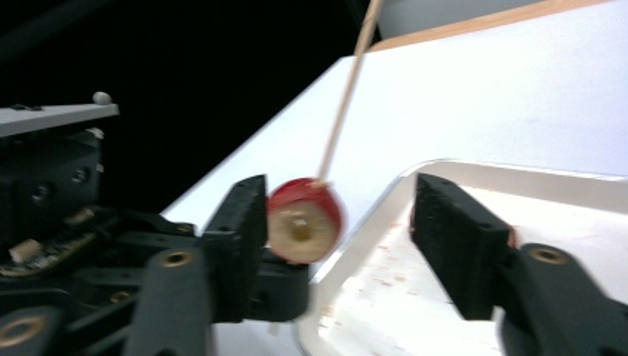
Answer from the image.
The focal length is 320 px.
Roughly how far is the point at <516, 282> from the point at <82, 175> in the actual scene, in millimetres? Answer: 155 mm.
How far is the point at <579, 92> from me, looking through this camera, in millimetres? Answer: 226 mm.
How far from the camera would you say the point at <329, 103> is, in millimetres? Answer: 455 mm.
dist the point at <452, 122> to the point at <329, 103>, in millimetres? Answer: 211 mm.
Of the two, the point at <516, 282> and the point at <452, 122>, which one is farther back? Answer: The point at <452, 122>.
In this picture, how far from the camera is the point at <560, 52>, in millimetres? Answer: 272 mm.
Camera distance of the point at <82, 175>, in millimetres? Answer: 133 mm.
